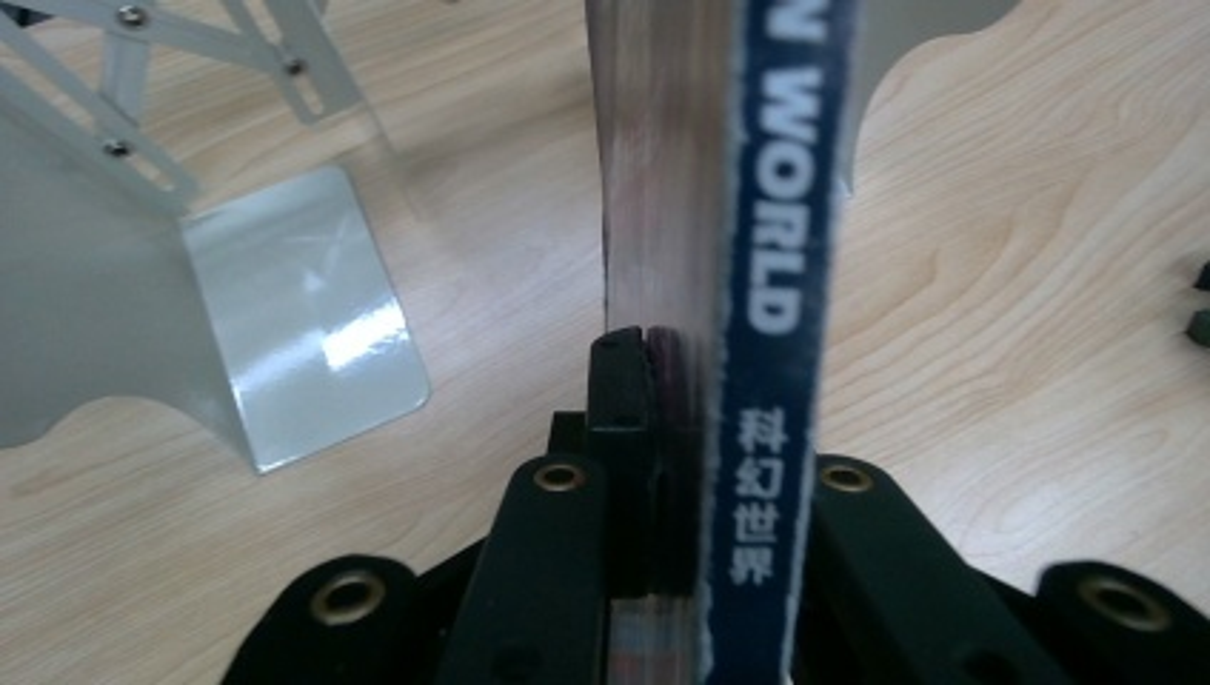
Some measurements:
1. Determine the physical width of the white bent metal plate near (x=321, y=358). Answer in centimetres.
Approximately 8.1cm
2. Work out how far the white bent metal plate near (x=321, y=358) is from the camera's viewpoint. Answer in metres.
Approximately 0.292m
